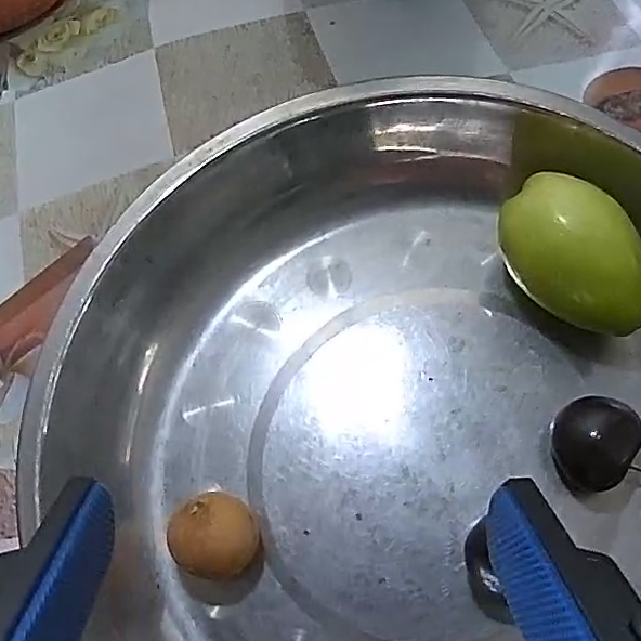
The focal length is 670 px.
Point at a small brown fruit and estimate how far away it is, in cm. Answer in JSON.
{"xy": [211, 532], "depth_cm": 16.9}
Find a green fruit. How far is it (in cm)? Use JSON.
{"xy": [572, 249], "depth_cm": 17.1}
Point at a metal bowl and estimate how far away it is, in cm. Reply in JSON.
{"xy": [301, 327], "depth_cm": 20.9}
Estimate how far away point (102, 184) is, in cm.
23.9
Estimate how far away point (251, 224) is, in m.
0.211
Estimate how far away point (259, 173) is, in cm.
20.4
